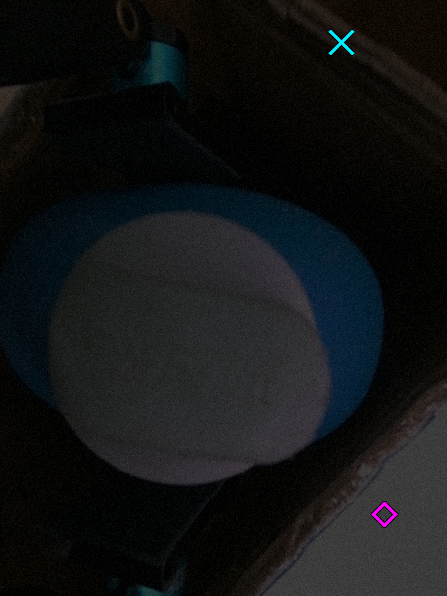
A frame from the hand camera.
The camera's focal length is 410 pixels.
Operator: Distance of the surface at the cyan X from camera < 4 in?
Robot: Yes
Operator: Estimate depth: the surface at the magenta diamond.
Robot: 9.3 in
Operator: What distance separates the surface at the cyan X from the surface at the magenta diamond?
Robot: 9.8 in
